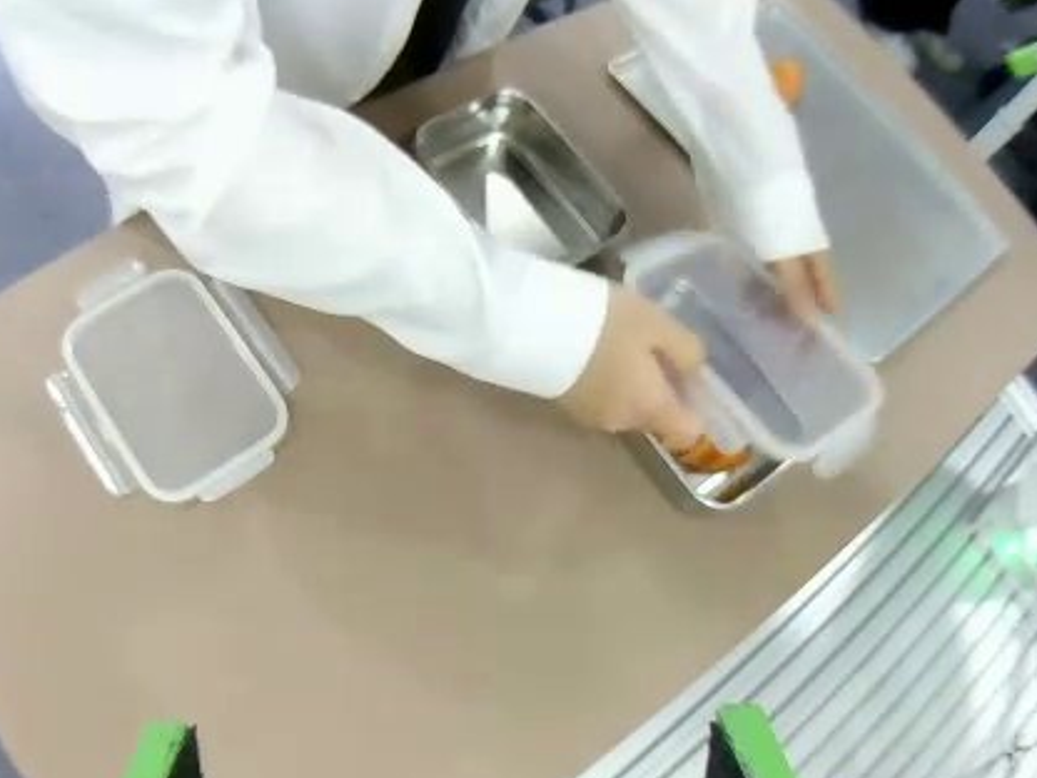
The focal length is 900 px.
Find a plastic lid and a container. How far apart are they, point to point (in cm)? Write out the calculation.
Plastic lid: pixel (183, 397), depth ≈ 69.4 cm
Container: pixel (519, 180), depth ≈ 80.5 cm
Difference across the image ≈ 34.8 cm
Depth difference = 80.5 − 69.4 = 11.1 cm
Total distance = √(difference across the image² + depth difference²) = √(34.8² + 11.1²) = 36.5 cm
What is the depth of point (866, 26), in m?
2.248
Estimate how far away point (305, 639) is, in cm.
65.7
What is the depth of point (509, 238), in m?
0.784
